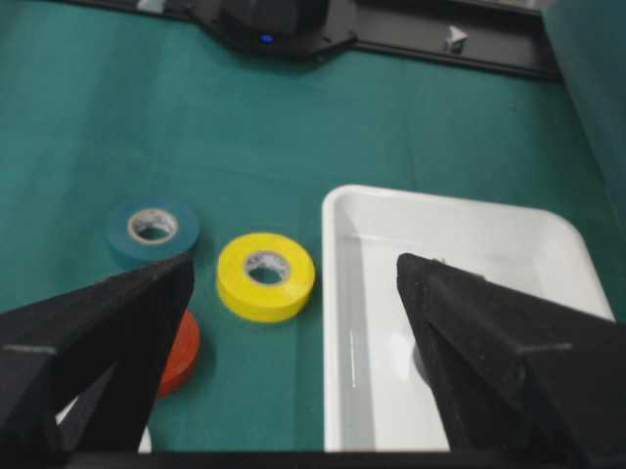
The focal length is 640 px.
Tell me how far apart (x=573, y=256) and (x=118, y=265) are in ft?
1.171

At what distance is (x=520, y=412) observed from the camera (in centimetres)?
8.8

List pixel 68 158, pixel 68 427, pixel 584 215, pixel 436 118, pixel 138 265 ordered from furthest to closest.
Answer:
pixel 436 118 > pixel 584 215 > pixel 68 158 > pixel 138 265 > pixel 68 427

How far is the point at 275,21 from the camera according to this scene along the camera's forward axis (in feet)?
2.237

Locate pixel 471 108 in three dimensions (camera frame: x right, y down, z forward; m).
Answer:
(0.181, -0.149, 0.704)

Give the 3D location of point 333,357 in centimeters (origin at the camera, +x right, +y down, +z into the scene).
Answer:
(1.5, 7.3, 40.3)

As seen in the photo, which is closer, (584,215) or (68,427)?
(68,427)

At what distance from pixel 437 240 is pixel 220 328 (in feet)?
0.664

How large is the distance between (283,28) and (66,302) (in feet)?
2.051

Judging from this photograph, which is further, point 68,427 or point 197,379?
point 197,379

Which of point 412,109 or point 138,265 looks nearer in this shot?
point 138,265

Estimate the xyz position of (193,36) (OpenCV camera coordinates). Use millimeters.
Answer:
(-127, -226, 696)

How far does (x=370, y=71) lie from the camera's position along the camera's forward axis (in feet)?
2.351

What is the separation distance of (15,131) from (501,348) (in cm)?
54.1

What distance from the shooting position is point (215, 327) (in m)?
0.447

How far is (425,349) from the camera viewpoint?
135mm

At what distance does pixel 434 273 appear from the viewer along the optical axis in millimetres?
129

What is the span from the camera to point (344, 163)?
0.597 m

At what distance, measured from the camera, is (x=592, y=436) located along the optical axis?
7.8 cm

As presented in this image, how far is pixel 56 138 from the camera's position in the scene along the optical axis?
54.6 centimetres

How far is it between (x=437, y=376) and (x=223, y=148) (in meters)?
0.477

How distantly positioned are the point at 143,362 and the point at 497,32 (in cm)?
81.3

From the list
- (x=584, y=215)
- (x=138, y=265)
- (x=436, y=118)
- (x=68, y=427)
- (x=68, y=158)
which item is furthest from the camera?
(x=436, y=118)
